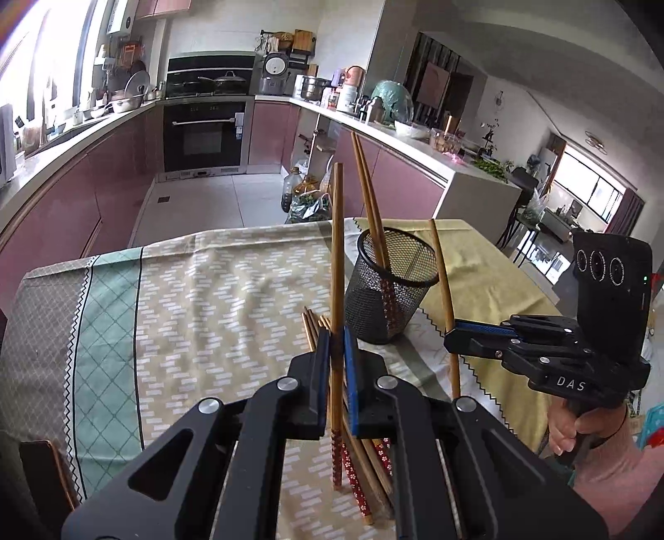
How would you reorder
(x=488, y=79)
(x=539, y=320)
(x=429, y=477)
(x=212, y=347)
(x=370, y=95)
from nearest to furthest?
(x=429, y=477), (x=539, y=320), (x=212, y=347), (x=370, y=95), (x=488, y=79)

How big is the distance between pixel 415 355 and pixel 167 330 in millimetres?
273

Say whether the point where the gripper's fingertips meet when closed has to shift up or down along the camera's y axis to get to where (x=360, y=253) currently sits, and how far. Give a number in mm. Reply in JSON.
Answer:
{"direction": "up", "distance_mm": 48}

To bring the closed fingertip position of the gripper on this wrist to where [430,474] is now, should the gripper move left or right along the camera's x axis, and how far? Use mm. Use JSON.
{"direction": "right", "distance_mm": 23}

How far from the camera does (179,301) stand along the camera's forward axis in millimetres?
250

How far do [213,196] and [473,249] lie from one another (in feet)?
6.455

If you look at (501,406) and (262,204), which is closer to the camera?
(501,406)

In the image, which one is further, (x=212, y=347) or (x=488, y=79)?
(x=488, y=79)

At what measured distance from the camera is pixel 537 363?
0.347ft

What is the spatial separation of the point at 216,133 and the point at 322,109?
1103 millimetres

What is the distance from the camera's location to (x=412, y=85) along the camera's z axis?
2.806 m

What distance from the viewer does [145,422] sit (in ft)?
0.470

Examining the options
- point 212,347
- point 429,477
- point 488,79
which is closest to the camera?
point 429,477

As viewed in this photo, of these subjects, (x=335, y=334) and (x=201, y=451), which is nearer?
(x=201, y=451)

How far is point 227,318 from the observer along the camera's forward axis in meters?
0.254

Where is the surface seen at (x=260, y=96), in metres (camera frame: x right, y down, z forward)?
(-0.659, -1.521, 1.830)

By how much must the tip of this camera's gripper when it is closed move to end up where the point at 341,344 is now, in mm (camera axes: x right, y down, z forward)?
(3, 2, -11)

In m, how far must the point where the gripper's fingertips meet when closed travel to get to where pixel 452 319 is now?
0.091

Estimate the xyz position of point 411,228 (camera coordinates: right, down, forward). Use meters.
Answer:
(0.155, -0.081, 0.498)

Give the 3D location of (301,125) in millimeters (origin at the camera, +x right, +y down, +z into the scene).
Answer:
(-286, -1199, 1907)

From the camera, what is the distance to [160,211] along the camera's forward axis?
1572mm

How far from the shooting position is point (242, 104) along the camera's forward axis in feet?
5.925

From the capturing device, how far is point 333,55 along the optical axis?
1.772 meters

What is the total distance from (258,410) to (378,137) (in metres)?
1.151

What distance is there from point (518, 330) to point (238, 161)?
8.281 ft

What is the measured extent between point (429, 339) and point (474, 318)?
103mm

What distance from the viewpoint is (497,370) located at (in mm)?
265
